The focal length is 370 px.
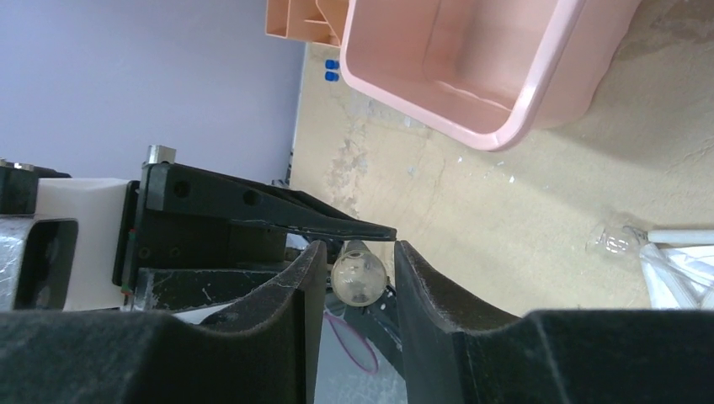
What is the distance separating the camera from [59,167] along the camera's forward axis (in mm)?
600

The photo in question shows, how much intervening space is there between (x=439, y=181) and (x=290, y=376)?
0.419 m

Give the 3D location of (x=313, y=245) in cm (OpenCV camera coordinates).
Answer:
(-1.8, 1.3, 13.3)

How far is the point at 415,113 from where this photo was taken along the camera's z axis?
29.5 centimetres

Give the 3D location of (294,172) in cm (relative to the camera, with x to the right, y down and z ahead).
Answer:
(-14.9, -7.5, 78.2)

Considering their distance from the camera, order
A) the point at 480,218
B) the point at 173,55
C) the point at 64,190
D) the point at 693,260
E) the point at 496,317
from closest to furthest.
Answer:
the point at 496,317
the point at 64,190
the point at 693,260
the point at 480,218
the point at 173,55

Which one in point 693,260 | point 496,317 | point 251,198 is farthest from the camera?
point 693,260

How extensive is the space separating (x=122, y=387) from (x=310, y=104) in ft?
2.321

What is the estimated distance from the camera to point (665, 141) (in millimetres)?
283

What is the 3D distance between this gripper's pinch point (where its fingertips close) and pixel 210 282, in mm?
78

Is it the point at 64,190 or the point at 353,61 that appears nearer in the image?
the point at 64,190

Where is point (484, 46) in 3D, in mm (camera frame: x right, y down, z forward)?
(131, -175, 394)

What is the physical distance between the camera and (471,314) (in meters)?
0.074

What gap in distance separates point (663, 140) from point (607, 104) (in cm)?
5.2

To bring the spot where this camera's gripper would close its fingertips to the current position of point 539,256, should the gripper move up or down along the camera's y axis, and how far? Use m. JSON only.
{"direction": "down", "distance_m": 0.035}

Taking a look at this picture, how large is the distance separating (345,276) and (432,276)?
32 millimetres

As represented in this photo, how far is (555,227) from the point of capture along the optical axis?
35.9 centimetres

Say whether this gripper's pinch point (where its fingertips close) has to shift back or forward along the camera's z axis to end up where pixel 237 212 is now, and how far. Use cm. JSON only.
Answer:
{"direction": "forward", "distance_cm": 3.0}

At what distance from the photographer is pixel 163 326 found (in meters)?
0.034

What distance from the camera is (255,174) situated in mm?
820

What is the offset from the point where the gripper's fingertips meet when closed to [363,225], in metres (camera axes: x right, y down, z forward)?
(0.001, -0.006, 0.050)

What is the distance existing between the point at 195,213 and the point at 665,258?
342 millimetres

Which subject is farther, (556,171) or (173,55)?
(173,55)

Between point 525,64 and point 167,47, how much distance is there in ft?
1.860

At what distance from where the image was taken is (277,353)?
2.37 inches

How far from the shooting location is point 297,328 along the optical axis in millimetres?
79

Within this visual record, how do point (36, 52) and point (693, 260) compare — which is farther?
point (36, 52)
